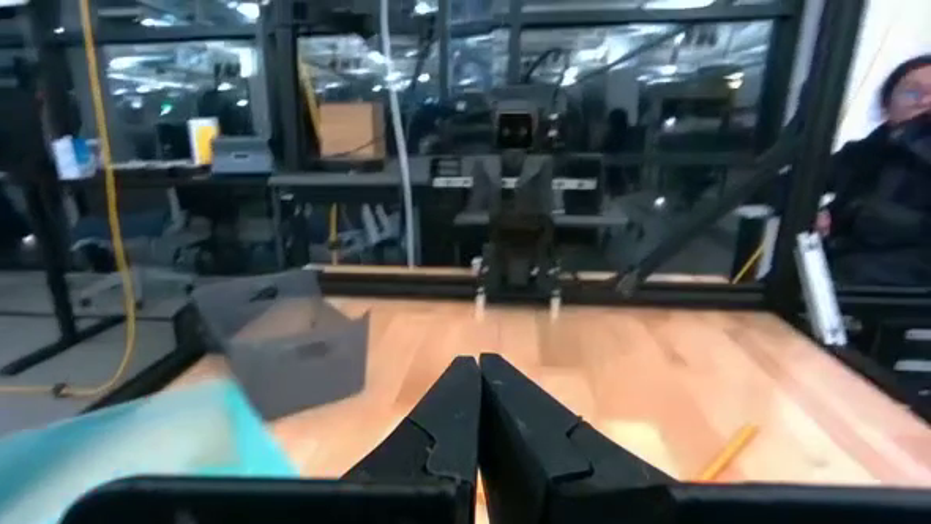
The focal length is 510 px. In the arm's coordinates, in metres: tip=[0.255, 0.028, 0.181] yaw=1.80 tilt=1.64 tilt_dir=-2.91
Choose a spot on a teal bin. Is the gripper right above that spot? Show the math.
Teal bin: pixel (3, 483)
Going straight down, the gripper lands: below the picture
Gap right in the picture ~ -0.290 m
Gap up in the picture ~ 0.182 m
Picture right, in the arm's axes = (cos(yaw), sin(yaw)) = (cos(1.80), sin(1.80)) = (-0.227, 0.974)
Picture up, in the arm's axes = (-sin(yaw), cos(yaw)) = (-0.974, -0.227)
Move = gap right * picture right + gap up * picture up = -0.290 * (-0.227, 0.974) + 0.182 * (-0.974, -0.227) = (-0.111, -0.324) m
Goal = tip + move = (0.255, 0.028) + (-0.111, -0.324) = (0.144, -0.296) m
Length of the move = sqrt((-0.111)**2 + (-0.324)**2) = 0.342 m
Lined up (within 0.02 m)? 0.342 >= 0.02, so no
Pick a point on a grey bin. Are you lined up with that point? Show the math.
Grey bin: pixel (291, 341)
Going straight down, the gripper lands: below the picture
Gap right in the picture ~ -0.135 m
Gap up in the picture ~ 0.317 m
Picture right, in the arm's axes = (cos(yaw), sin(yaw)) = (cos(1.80), sin(1.80)) = (-0.227, 0.974)
Picture up, in the arm's axes = (-sin(yaw), cos(yaw)) = (-0.974, -0.227)
Move = gap right * picture right + gap up * picture up = -0.135 * (-0.227, 0.974) + 0.317 * (-0.974, -0.227) = (-0.278, -0.203) m
Goal = tip + move = (0.255, 0.028) + (-0.278, -0.203) = (-0.023, -0.175) m
Length of the move = sqrt((-0.278)**2 + (-0.203)**2) = 0.344 m
Lined up (within 0.02 m)? 0.344 >= 0.02, so no
